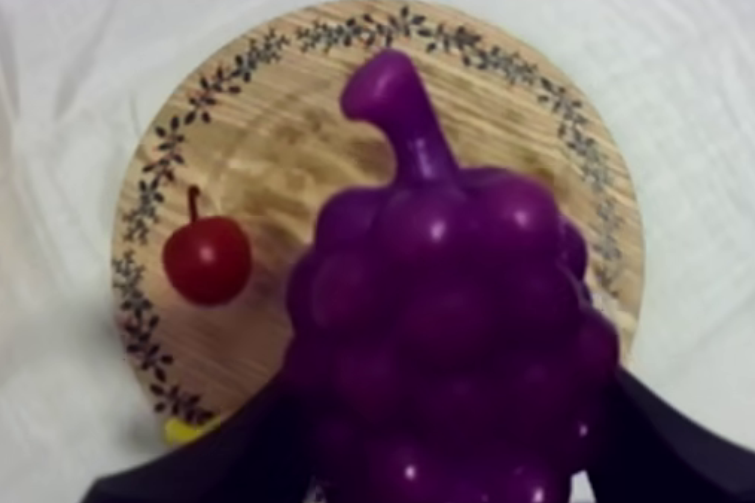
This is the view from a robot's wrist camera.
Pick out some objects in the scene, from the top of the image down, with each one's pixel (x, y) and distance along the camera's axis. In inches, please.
round wooden plate: [261, 128], 13.1 in
red toy cherry: [207, 261], 11.2 in
yellow object: [176, 432], 11.4 in

